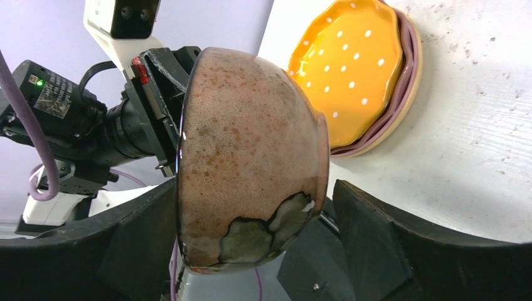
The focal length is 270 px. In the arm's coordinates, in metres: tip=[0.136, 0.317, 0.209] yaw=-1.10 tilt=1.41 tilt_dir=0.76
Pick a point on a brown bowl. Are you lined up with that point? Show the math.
Brown bowl: at (253, 150)
Where the gripper would land if lowered straight down: (456, 210)
Offset right in the image ≈ 0.039 m (as if seen from straight overhead; perspective puts the point's pixel left of the landing spot)
Offset up in the image ≈ 0.002 m
Image right, in the arm's axes = (cos(yaw), sin(yaw)) = (cos(-1.10), sin(-1.10)) = (0.454, -0.891)
Image up, in the arm's axes = (-sin(yaw), cos(yaw)) = (0.891, 0.454)
Move = offset right × image right + offset up × image up = 0.039 × (0.454, -0.891) + 0.002 × (0.891, 0.454) = (0.019, -0.034) m
Goal = tip + move = (0.136, 0.317) + (0.019, -0.034) = (0.155, 0.283) m
Distance to move = √(0.019² + (-0.034)²) = 0.039 m
Lined up (within 0.02 m)? 0.039 ≥ 0.02, so no
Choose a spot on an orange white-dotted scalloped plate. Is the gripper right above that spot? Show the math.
Orange white-dotted scalloped plate: at (346, 59)
Where the gripper would land if lowered straight down: (456, 210)
Offset right in the image ≈ -0.058 m
Offset up in the image ≈ 0.186 m
Image right, in the arm's axes = (cos(yaw), sin(yaw)) = (cos(-1.10), sin(-1.10)) = (0.454, -0.891)
Image up, in the arm's axes = (-sin(yaw), cos(yaw)) = (0.891, 0.454)
Move = offset right × image right + offset up × image up = -0.058 × (0.454, -0.891) + 0.186 × (0.891, 0.454) = (0.139, 0.136) m
Goal = tip + move = (0.136, 0.317) + (0.139, 0.136) = (0.275, 0.453) m
Distance to move = √(0.139² + 0.136²) = 0.194 m
Lined up (within 0.02 m)? 0.194 ≥ 0.02, so no
